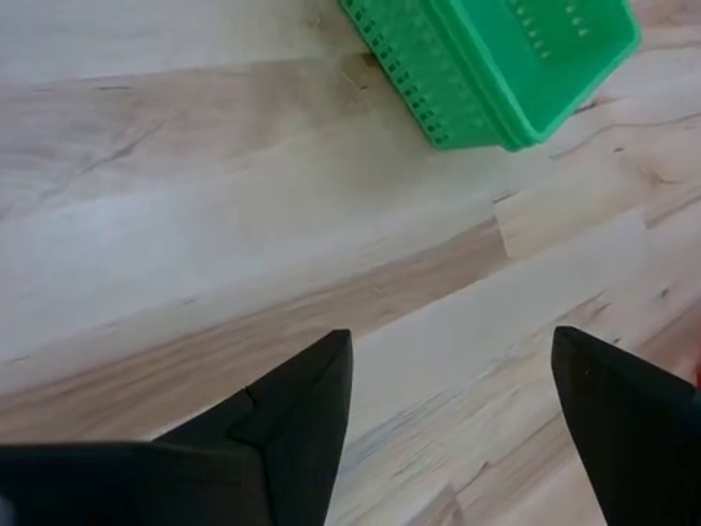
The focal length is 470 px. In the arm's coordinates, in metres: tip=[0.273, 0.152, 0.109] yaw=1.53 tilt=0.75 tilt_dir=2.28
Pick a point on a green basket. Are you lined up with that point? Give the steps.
Green basket: at (497, 88)
Going straight down, the gripper lands at: (281, 341)
Gap right in the image ~ 0.059 m
Gap up in the image ~ 0.100 m
Image right, in the arm's axes = (cos(yaw), sin(yaw)) = (cos(1.53), sin(1.53)) = (0.041, 0.999)
Image up, in the arm's axes = (-sin(yaw), cos(yaw)) = (-0.999, 0.041)
Move = gap right * image right + gap up * image up = 0.059 * (0.041, 0.999) + 0.100 * (-0.999, 0.041) = (-0.097, 0.063) m
New position = tip + move = (0.273, 0.152) + (-0.097, 0.063) = (0.176, 0.215) m
Distance to move = sqrt((-0.097)**2 + 0.063**2) = 0.116 m
Lined up (within 0.02 m)? 0.116 >= 0.02, so no
